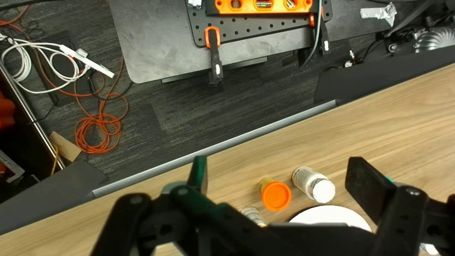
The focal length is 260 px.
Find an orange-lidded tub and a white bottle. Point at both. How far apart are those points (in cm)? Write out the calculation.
Orange-lidded tub: pixel (276, 196), depth: about 45.1 cm
White bottle: pixel (312, 185), depth: about 43.4 cm
Gap in the image plane: about 6.2 cm
Depth gap = 45.1 - 43.4 = 1.7 cm
Straight-line distance = sqrt(gap in the image plane^2 + depth gap^2) = sqrt(6.2^2 + 1.7^2) = 6.4 cm
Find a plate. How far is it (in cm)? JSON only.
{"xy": [331, 214], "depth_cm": 50.2}
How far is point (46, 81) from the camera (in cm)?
144.2
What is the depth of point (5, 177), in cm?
127.7
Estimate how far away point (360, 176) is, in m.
0.142
